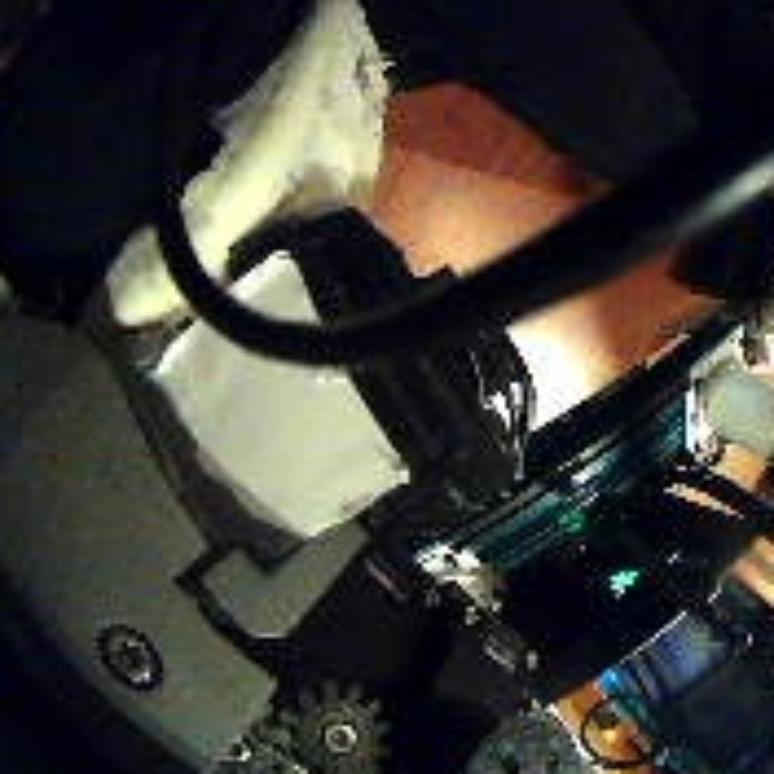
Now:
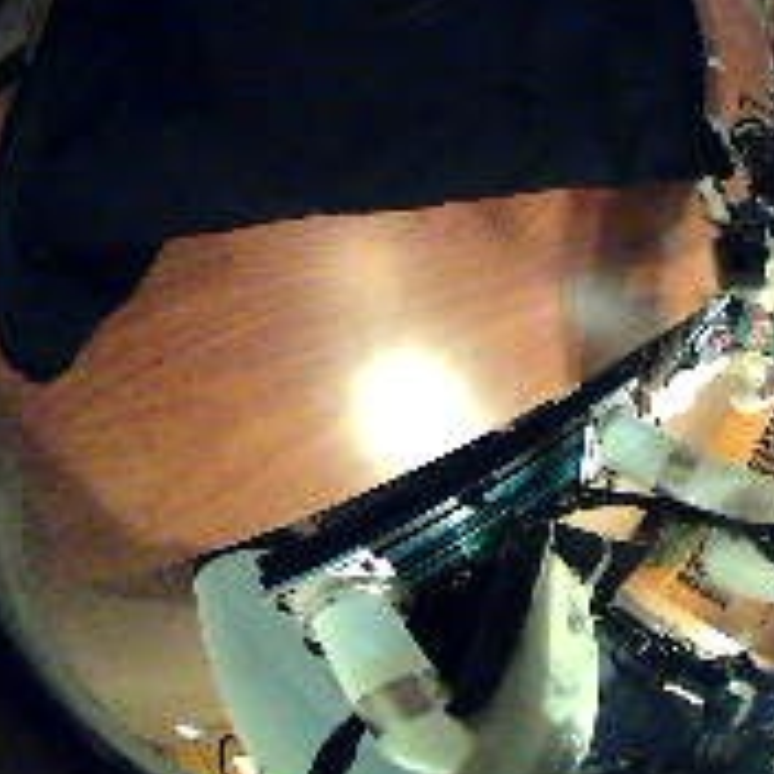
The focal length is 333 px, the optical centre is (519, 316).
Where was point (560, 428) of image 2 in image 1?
[655, 397]
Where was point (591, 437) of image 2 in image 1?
[693, 403]
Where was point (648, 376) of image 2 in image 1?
[759, 318]
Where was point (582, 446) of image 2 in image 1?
[684, 413]
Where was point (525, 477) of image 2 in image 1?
[618, 454]
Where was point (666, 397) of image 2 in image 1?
out of view
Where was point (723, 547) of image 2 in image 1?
out of view
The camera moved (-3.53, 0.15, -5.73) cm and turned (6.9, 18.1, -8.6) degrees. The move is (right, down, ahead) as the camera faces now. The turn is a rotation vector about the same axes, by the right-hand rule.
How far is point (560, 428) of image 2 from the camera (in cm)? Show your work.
In image 1: (655, 397)
Lens distortion: too large to triangulate
Estimated depth ≈ 44.7 cm
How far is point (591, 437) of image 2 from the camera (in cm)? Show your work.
In image 1: (693, 403)
Lens distortion: too large to triangulate
Estimated depth ≈ 49.3 cm
